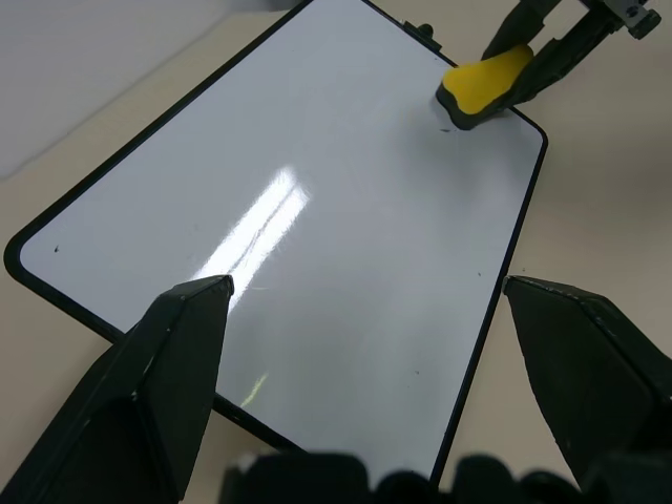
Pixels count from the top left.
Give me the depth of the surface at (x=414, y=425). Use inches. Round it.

Somewhere near 7 in.

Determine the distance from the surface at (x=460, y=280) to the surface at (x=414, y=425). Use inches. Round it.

Around 3 in.

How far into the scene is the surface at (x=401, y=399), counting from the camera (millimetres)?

It's 176 mm away.

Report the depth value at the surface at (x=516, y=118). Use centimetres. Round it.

Roughly 29 cm.

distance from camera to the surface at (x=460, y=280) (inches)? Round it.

Close to 8 in.

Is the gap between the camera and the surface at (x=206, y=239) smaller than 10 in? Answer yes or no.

yes

